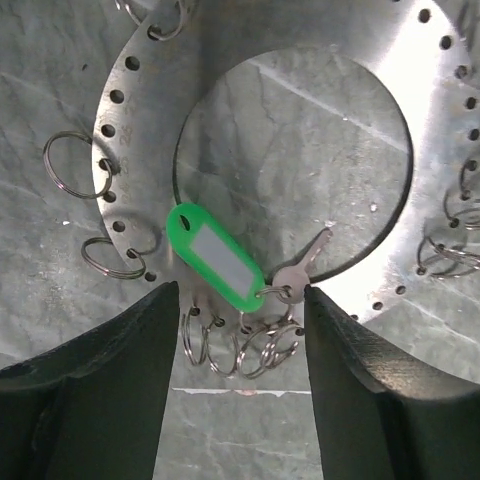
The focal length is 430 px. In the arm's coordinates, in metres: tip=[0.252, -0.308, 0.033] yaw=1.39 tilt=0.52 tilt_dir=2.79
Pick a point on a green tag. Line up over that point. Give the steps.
Green tag: pixel (202, 242)
Spot straight below the gripper: (240, 281)
Error right in the image ~ -0.013 m
Error up in the image ~ 0.016 m
Image right, in the arm's axes = (cos(yaw), sin(yaw)) = (cos(1.39), sin(1.39)) = (0.180, 0.984)
Image up, in the arm's axes = (-sin(yaw), cos(yaw)) = (-0.984, 0.180)
Move = error right * image right + error up * image up = -0.013 * (0.180, 0.984) + 0.016 * (-0.984, 0.180) = (-0.018, -0.010) m
Goal = tip + move = (0.252, -0.308) + (-0.018, -0.010) = (0.234, -0.318) m
Distance to move = sqrt((-0.018)**2 + (-0.010)**2) = 0.021 m
Lined up before the move (within 0.02 m)? 0.021 >= 0.02, so no
